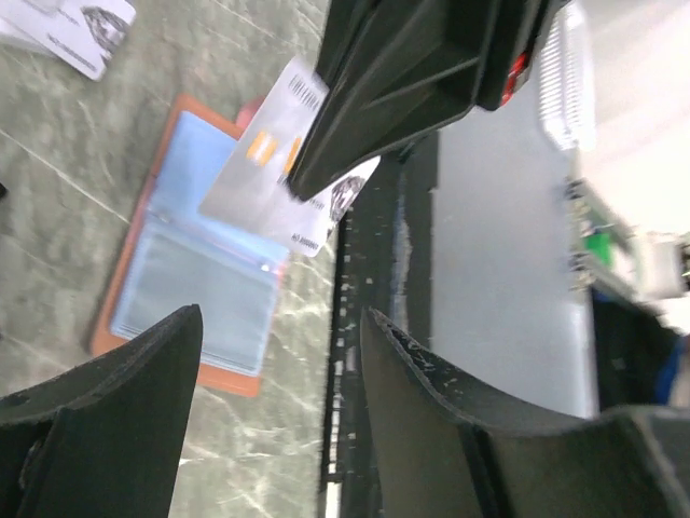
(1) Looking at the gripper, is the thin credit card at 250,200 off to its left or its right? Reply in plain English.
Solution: The lateral correction needed for the thin credit card at 250,200 is to the left.
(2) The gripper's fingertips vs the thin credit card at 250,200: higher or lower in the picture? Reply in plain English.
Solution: In the picture, the gripper's fingertips appear lower than the thin credit card at 250,200.
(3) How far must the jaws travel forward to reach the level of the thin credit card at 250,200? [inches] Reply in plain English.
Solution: In the pointing direction, the distance still to close between the jaws and the thin credit card at 250,200 is 1.5in.
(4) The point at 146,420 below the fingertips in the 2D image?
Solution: Yes.
